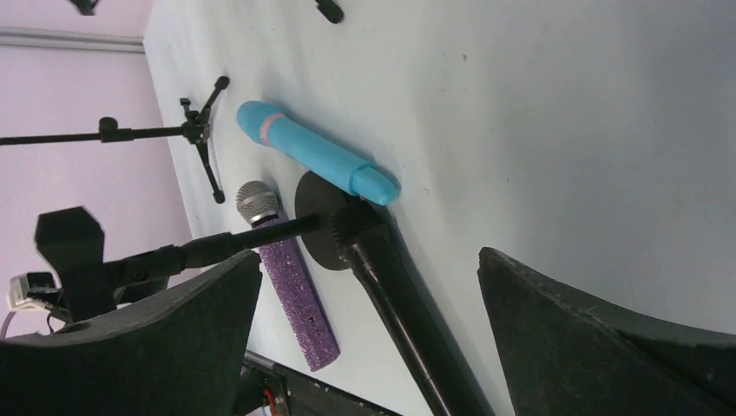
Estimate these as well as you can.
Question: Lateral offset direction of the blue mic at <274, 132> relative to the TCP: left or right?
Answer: left

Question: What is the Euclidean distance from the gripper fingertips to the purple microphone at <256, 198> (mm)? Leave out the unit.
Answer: 334

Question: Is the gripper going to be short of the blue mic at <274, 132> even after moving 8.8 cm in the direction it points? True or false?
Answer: True.

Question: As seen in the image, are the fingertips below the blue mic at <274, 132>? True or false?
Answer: True.

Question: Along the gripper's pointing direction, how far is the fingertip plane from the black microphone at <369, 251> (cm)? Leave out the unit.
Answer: 8.0

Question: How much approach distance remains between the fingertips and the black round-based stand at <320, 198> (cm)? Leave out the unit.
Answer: 16.1

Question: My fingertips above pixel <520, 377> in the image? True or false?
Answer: True.

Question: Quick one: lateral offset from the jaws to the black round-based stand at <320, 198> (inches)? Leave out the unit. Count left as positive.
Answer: 2.0

